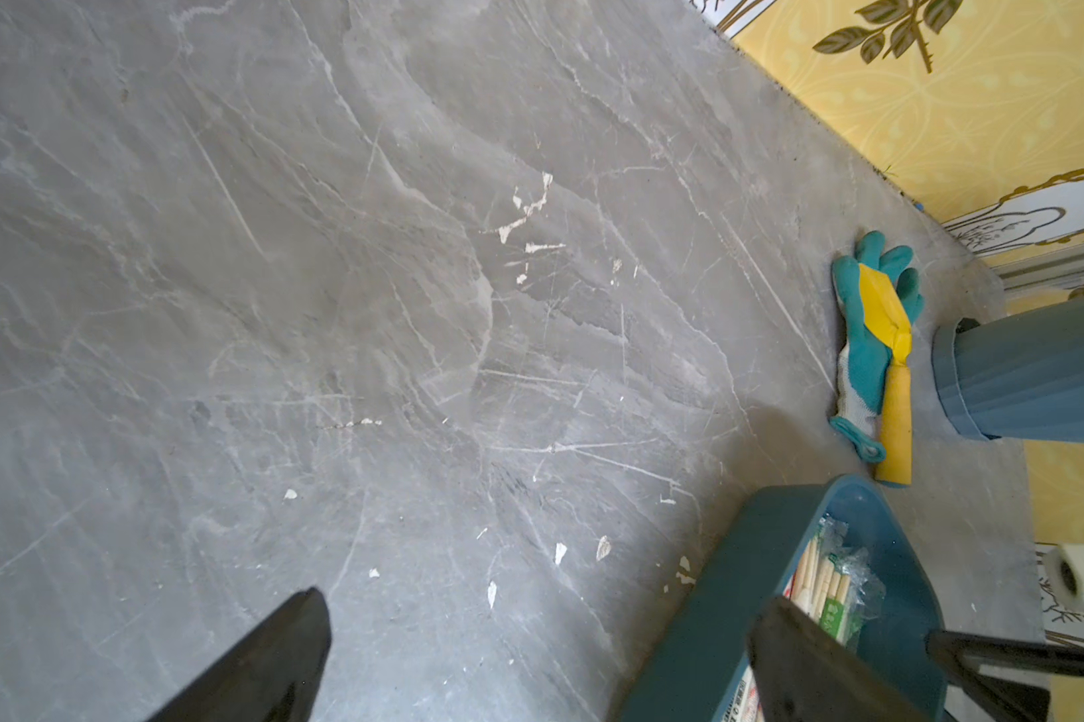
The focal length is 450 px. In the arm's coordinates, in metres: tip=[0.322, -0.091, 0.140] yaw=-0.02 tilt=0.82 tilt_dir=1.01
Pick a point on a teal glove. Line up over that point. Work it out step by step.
Teal glove: pixel (865, 355)
Where the gripper would land: (396, 539)
Offset right in the picture: about 0.406 m
Offset up in the picture: about 0.122 m
Picture right, in the arm's axes = (cos(yaw), sin(yaw)) = (cos(-0.02), sin(-0.02)) = (1.000, -0.020)
Picture up, in the arm's axes = (-sin(yaw), cos(yaw)) = (0.020, 1.000)
Move = offset right * picture right + offset up * picture up = 0.406 * (1.000, -0.020) + 0.122 * (0.020, 1.000) = (0.408, 0.114) m
New position = tip + move = (0.322, -0.091) + (0.408, 0.114) = (0.730, 0.023) m
Distance to move = sqrt(0.408^2 + 0.114^2) = 0.424 m
Lined up before the move (within 0.02 m)? 0.424 >= 0.02, so no
